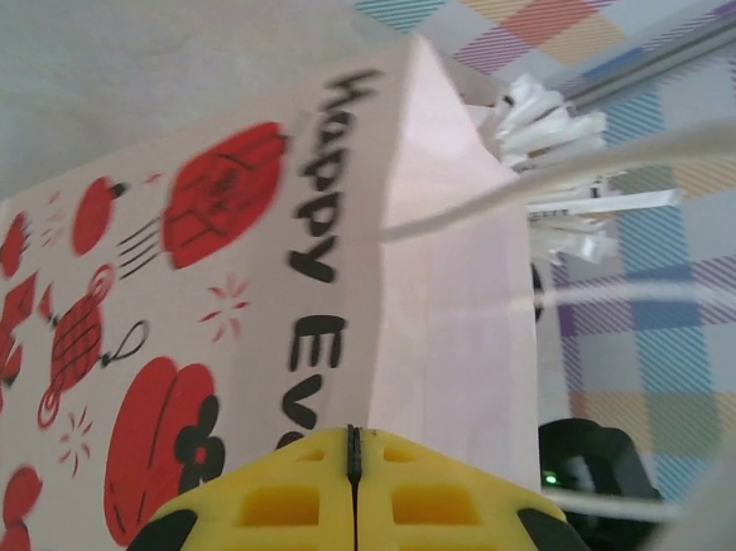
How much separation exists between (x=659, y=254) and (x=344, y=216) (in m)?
0.731

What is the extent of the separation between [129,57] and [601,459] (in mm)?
458

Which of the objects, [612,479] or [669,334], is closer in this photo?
[612,479]

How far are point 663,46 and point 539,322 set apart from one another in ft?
1.410

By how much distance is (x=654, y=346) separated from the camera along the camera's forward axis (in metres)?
0.727

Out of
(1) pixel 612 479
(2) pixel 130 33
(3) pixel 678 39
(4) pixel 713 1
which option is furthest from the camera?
(3) pixel 678 39

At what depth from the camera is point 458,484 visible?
71 mm

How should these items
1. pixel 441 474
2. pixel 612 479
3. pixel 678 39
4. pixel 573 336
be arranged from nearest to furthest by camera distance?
pixel 441 474
pixel 612 479
pixel 678 39
pixel 573 336

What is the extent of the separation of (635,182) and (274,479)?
0.824 metres

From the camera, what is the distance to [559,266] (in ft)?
2.757

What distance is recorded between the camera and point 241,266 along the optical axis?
0.155 metres

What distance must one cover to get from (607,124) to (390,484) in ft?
2.825

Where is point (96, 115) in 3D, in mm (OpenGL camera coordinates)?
(-207, 122, -366)

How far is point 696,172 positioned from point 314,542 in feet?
2.664

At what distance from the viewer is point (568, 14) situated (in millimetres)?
627

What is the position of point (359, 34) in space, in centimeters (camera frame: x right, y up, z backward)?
(-1.0, 28.3, -57.5)

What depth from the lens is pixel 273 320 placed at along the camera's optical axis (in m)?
0.142

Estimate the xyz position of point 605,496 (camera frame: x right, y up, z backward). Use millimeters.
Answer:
(155, -144, -328)

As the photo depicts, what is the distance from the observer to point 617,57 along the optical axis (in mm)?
735

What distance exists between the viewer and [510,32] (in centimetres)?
65.0

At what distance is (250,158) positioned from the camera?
0.168 meters

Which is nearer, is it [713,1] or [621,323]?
[713,1]

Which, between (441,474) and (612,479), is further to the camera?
(612,479)
